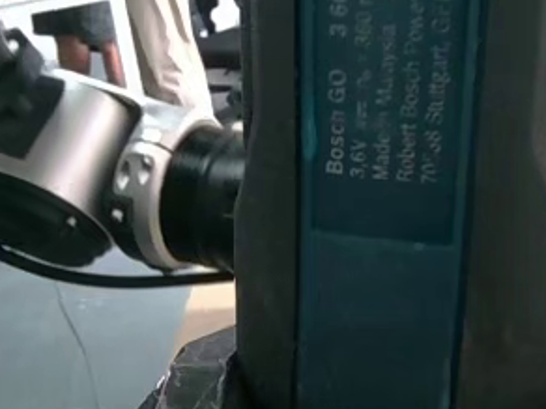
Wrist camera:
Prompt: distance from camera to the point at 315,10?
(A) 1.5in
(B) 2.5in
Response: B

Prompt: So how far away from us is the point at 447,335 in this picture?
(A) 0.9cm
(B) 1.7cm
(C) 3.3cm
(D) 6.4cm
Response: D

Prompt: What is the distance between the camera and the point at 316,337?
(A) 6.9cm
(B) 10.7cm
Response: A

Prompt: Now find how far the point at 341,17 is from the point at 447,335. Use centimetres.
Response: 2.9cm

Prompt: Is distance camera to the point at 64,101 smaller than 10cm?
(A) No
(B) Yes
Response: A

